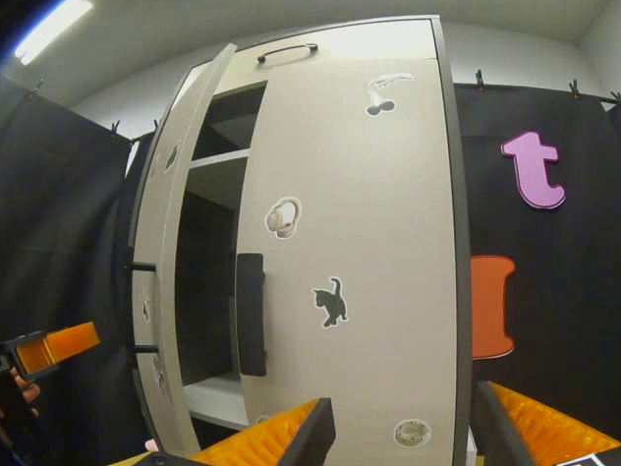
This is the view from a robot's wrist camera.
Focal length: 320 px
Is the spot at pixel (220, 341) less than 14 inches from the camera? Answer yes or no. No
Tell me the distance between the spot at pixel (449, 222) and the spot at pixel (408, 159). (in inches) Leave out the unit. 3.8
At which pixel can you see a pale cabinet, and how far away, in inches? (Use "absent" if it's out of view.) (355, 274), 12.9 inches
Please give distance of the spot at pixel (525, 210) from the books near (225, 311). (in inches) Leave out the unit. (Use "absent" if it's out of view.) absent
